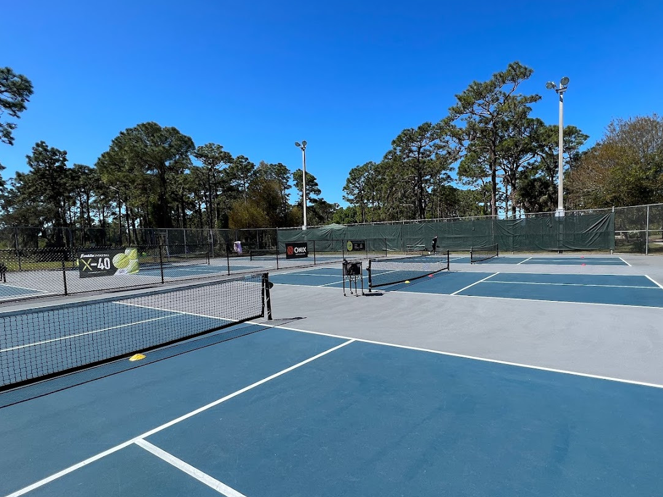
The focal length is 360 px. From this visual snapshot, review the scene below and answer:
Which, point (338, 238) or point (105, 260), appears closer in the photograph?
point (105, 260)

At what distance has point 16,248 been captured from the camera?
24.1m

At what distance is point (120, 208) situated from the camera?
60.0 meters

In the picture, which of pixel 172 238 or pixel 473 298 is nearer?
pixel 473 298

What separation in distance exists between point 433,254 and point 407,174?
24564mm

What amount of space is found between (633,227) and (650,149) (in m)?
11.0

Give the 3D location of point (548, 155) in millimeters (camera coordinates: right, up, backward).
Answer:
(26211, 11075, -42841)

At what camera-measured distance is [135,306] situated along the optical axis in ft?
36.7

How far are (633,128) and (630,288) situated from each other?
1161 inches

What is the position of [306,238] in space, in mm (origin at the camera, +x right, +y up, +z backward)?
(-2360, 920, -36015)

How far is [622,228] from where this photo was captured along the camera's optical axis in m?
25.2

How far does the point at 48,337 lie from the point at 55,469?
19.1 feet

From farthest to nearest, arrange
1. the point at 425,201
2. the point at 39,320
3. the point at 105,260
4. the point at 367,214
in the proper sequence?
1. the point at 367,214
2. the point at 425,201
3. the point at 105,260
4. the point at 39,320

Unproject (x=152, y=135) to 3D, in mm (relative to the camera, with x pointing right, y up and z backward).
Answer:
(-21691, 13782, -46926)

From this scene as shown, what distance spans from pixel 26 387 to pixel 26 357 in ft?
6.19

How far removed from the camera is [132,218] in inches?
2347

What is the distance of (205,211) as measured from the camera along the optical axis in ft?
213

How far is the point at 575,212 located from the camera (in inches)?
1024

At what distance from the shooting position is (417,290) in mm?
11616

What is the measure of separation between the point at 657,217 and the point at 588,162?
37.7ft

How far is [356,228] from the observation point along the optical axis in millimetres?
36137

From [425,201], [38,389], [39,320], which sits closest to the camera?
[38,389]

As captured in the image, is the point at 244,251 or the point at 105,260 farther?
the point at 244,251
